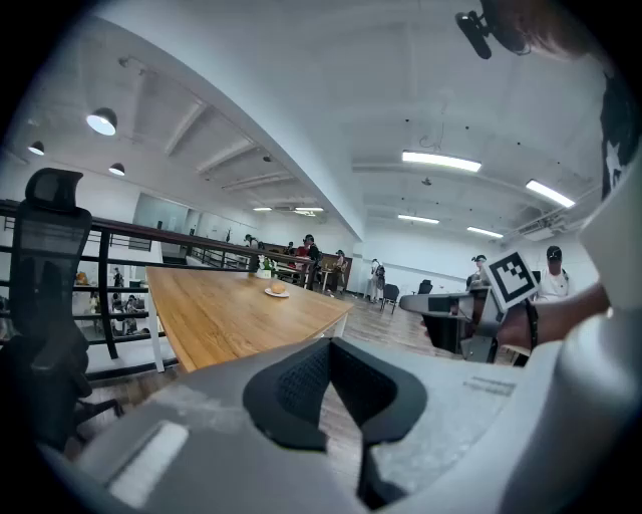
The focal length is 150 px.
Question: Which of the surface at x=389, y=297 or the surface at x=366, y=333 is the shorter distance from the camera? Use a full sentence.
Answer: Depth-wise, of the surface at x=389, y=297 and the surface at x=366, y=333, the nearer is the surface at x=366, y=333.

Question: Between the surface at x=376, y=233 and the surface at x=355, y=325, what's closest to the camera? Use a full sentence.
Answer: Of the surface at x=376, y=233 and the surface at x=355, y=325, the camera is closer to the surface at x=355, y=325.

Question: At what distance from the camera does the surface at x=335, y=318 appear? Use a full sentence.
Answer: Looking through the camera, the surface at x=335, y=318 is about 0.72 m away.

Question: what is distance of the surface at x=327, y=320 to the camera
Use a full sentence.
Answer: Along the camera's viewing axis, the surface at x=327, y=320 is 0.67 m out.

Question: At what distance from the camera does the surface at x=400, y=186 appear? Use a full sentence.
Answer: From the lens, the surface at x=400, y=186 is about 3.71 m away.

